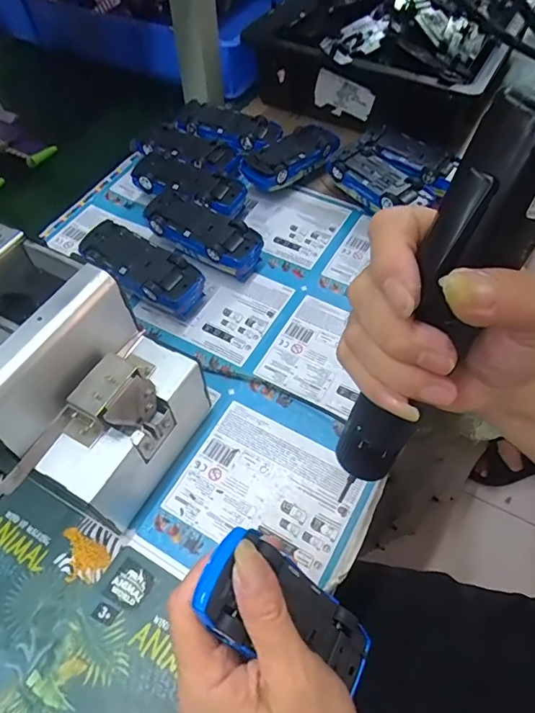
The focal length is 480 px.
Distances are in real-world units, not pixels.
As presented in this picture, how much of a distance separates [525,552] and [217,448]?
984 millimetres

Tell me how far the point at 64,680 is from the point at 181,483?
147 mm

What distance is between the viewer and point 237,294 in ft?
1.642

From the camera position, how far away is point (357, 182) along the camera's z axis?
1.783ft

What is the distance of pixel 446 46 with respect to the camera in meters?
0.613

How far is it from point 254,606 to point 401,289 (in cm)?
16.9

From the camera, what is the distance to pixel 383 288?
0.196 meters

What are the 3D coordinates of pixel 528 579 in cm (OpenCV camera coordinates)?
(58.0, 49.7, 107.2)

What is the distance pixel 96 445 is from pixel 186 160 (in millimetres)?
380

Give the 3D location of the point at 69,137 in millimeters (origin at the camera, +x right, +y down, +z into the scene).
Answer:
(-413, -458, 1005)

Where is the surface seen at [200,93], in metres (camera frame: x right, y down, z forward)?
(-0.093, -0.361, 0.661)

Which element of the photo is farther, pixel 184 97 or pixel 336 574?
pixel 184 97

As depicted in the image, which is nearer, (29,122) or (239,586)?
(239,586)

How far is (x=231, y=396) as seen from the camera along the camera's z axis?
0.433 meters

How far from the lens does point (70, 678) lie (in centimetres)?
31.7

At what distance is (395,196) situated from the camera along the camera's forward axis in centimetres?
52.1

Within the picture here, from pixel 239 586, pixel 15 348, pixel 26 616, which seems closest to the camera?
pixel 239 586

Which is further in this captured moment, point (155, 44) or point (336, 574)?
point (155, 44)

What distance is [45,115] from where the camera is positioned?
983mm

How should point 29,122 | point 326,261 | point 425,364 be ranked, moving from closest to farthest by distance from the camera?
point 425,364 < point 326,261 < point 29,122

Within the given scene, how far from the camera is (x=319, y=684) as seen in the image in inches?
8.79

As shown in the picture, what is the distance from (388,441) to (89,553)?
24.7cm

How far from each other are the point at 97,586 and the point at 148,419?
0.422 feet
